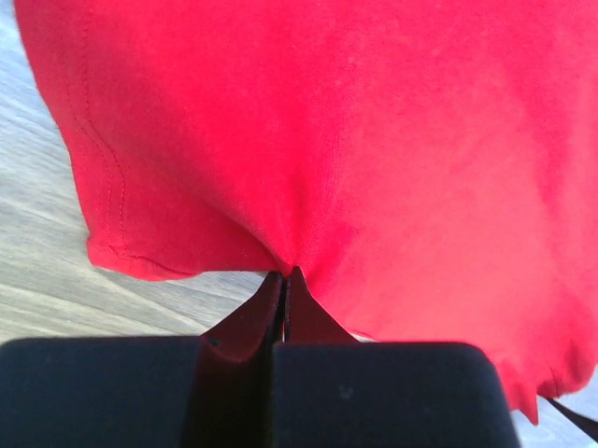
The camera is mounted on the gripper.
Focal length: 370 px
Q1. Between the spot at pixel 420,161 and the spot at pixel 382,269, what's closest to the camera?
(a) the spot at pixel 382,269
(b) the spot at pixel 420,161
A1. (b)

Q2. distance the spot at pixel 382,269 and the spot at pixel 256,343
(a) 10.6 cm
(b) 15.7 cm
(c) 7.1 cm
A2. (b)

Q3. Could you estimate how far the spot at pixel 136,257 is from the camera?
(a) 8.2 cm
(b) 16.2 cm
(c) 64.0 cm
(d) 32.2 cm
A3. (b)

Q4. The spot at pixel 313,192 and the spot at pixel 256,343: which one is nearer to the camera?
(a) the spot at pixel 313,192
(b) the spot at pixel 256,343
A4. (b)

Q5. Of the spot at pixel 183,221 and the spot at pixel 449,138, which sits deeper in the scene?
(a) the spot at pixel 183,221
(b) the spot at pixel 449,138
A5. (b)

